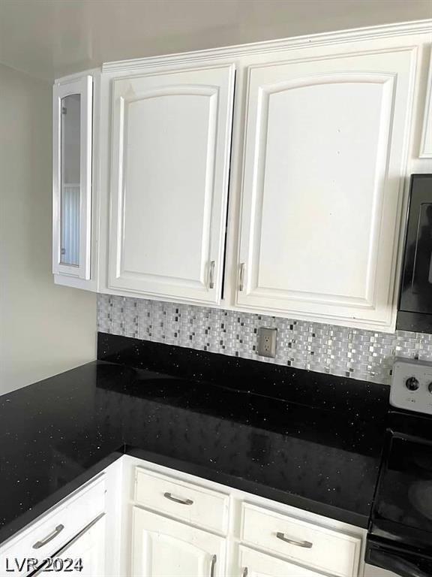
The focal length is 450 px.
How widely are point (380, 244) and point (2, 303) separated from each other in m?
1.85

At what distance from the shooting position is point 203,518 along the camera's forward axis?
52.2 inches

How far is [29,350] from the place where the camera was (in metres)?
2.32

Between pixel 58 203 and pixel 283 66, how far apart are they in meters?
1.03

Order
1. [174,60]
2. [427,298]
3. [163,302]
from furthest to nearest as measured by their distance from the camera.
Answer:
[163,302] > [174,60] > [427,298]

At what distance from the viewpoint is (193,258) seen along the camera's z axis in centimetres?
159

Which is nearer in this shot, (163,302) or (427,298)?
(427,298)

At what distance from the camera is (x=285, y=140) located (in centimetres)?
142

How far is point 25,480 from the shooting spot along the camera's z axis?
118 centimetres

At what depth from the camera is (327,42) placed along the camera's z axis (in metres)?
1.35

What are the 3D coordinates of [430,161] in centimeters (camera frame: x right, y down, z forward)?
(61, -36, 127)

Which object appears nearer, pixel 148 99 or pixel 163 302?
pixel 148 99

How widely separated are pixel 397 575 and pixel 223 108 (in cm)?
142

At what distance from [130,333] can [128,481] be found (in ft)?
2.59

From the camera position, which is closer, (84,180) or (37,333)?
(84,180)

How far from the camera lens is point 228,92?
4.85ft

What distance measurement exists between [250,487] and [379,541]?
347mm

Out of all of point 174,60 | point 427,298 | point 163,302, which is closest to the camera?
point 427,298

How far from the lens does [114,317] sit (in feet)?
7.01

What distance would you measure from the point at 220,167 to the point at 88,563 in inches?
51.9

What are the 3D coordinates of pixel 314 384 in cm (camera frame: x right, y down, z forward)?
(39, 38, 175)

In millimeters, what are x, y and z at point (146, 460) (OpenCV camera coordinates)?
(-218, 540, 1398)

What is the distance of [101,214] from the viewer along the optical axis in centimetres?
174
